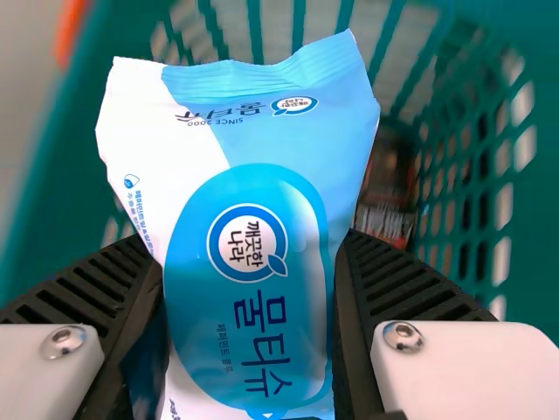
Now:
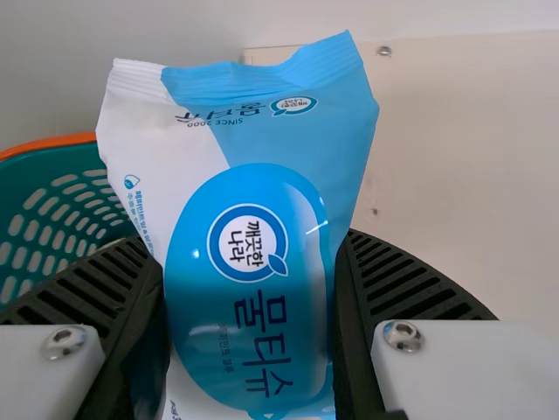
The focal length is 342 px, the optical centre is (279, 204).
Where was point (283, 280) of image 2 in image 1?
moved
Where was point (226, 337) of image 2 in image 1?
moved
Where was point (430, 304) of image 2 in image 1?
on the gripper
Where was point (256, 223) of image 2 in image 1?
moved
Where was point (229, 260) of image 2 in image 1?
moved
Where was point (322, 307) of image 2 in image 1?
moved
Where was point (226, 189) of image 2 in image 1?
moved
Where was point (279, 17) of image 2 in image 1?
out of view
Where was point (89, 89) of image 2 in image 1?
out of view
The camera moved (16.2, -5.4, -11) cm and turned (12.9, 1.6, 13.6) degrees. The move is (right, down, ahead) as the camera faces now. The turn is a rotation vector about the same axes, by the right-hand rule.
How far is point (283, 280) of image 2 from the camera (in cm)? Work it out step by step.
Same point in image 1: it moved, so can't triangulate
Depth ≈ 9.1 cm
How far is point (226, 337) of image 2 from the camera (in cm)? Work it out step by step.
Same point in image 1: it moved, so can't triangulate
Depth ≈ 9.3 cm
